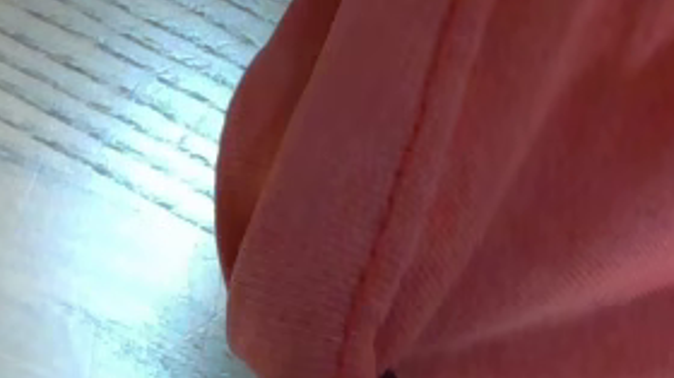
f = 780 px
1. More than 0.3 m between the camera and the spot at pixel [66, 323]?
No.
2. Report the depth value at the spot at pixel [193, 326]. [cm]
About 21.2 cm.
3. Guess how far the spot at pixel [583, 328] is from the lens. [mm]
About 174 mm.
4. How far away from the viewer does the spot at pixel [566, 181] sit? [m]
About 0.161 m.
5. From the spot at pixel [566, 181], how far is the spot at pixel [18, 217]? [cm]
About 13.4 cm.
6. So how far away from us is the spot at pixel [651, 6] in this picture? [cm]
About 15.5 cm.
